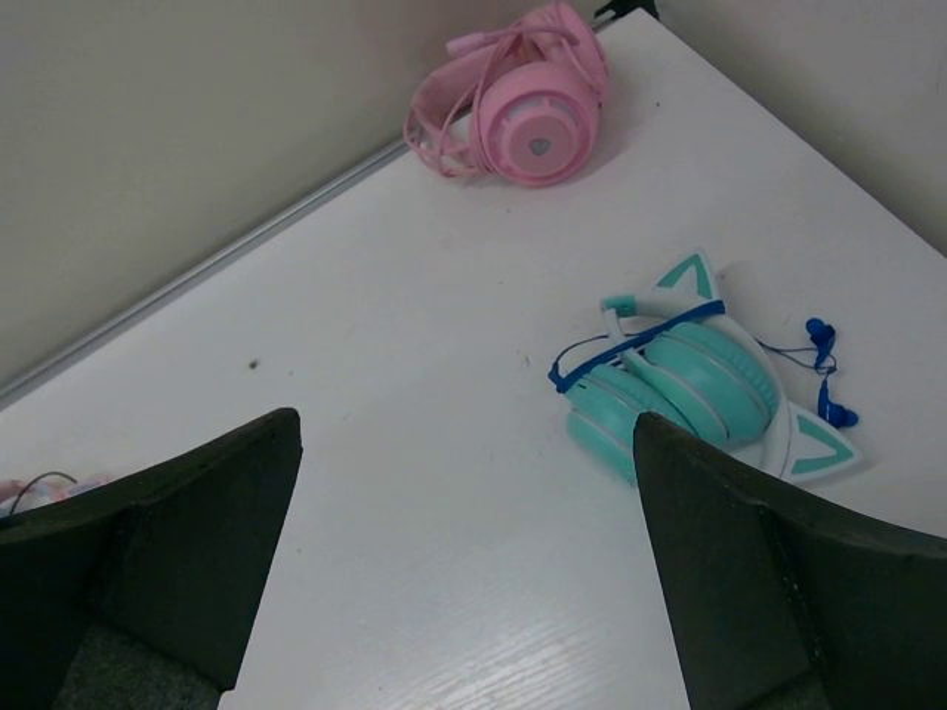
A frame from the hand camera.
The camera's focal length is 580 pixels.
From the camera's view, if a tape measure were pulled out from the gripper to reach the ear cup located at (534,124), which way would it extend, right or left?
right
Should a stitched panorama frame go on the left or right edge to reveal more space on the ear cup's side of the gripper?
right
